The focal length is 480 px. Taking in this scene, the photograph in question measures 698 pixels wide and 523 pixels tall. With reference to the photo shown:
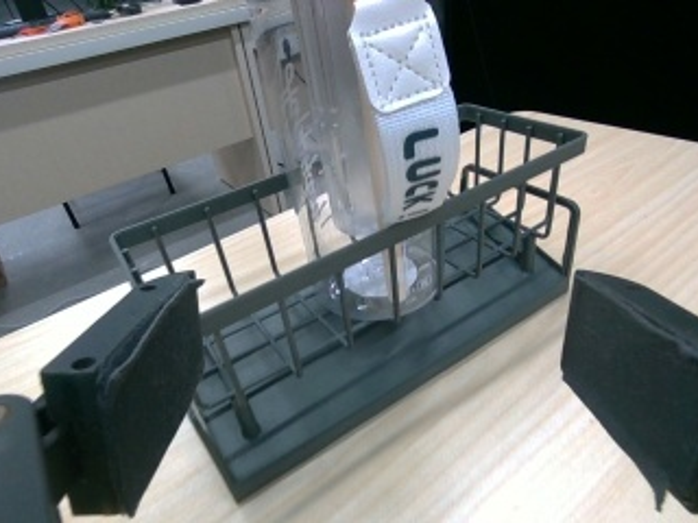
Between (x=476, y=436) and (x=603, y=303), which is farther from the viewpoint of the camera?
(x=476, y=436)

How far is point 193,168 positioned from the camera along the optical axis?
2.288m

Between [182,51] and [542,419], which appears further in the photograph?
[182,51]

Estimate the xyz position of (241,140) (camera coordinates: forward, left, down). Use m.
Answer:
(1.645, 0.376, -0.421)

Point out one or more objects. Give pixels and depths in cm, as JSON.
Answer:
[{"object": "white woven strap", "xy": [406, 107], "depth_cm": 14.3}]

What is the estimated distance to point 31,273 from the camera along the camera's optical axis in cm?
167.7

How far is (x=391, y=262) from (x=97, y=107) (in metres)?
1.426

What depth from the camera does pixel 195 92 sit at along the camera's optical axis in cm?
148.5

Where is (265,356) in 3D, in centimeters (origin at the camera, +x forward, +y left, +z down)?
(25.0, 4.4, 5.0)

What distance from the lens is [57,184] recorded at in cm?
136.9

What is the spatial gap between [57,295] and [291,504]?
1620mm

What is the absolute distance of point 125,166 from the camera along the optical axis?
146.0 cm

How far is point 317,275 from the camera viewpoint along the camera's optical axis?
0.186 metres

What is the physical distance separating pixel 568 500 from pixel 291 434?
0.410ft

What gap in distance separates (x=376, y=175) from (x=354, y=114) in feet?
0.080

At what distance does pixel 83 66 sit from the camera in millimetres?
1283

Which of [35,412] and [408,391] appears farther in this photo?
[408,391]

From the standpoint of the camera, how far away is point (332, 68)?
0.562 feet
